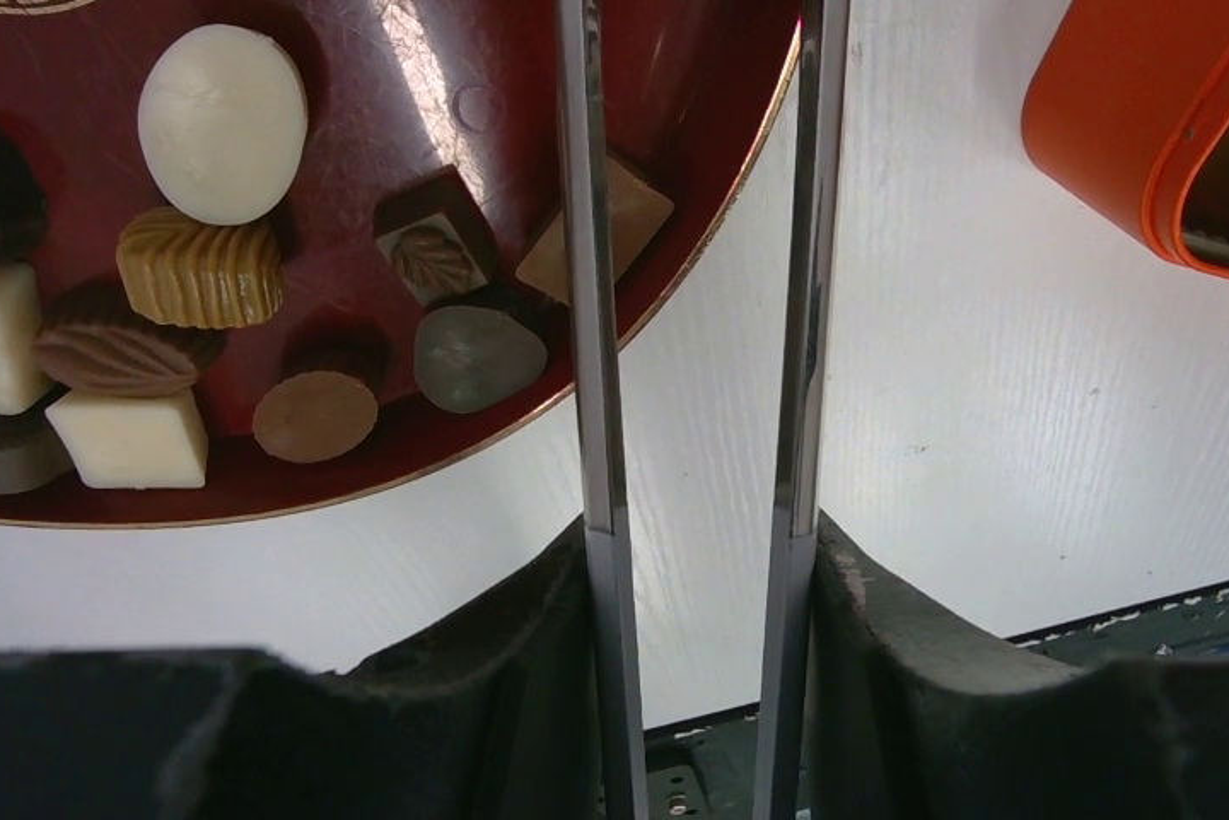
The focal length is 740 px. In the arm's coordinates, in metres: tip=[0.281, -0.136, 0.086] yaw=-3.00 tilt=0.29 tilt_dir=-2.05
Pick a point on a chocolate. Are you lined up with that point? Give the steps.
Chocolate: pixel (111, 354)
Where the gripper would land: (658, 315)
Gap right in the picture ≈ -0.127 m
Gap up in the picture ≈ 0.015 m (measured in the arm's xy plane; from this camera angle, the point appears below the landing spot)
Picture right, in the arm's axes = (cos(yaw), sin(yaw)) = (cos(-3.00), sin(-3.00)) = (-0.990, -0.141)
Picture up, in the arm's axes = (-sin(yaw), cos(yaw)) = (0.141, -0.990)
Move = gap right · picture right + gap up · picture up = -0.127 · (-0.990, -0.141) + 0.015 · (0.141, -0.990) = (0.128, 0.003) m
Goal = tip + move = (0.281, -0.136) + (0.128, 0.003) = (0.409, -0.133) m
Length of the move = √(0.128² + 0.003²) = 0.128 m
Lined up (within 0.02 m)? 0.128 ≥ 0.02, so no
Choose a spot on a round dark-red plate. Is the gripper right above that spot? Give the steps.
Round dark-red plate: pixel (427, 72)
Where the gripper would land: (658, 315)
Gap right in the picture ≈ -0.047 m
Gap up in the picture ≈ 0.068 m
Picture right, in the arm's axes = (cos(yaw), sin(yaw)) = (cos(-3.00), sin(-3.00)) = (-0.990, -0.141)
Picture up, in the arm's axes = (-sin(yaw), cos(yaw)) = (0.141, -0.990)
Move = gap right · picture right + gap up · picture up = -0.047 · (-0.990, -0.141) + 0.068 · (0.141, -0.990) = (0.056, -0.061) m
Goal = tip + move = (0.281, -0.136) + (0.056, -0.061) = (0.337, -0.197) m
Length of the move = √(0.056² + (-0.061)²) = 0.083 m
Lined up (within 0.02 m)? 0.083 ≥ 0.02, so no
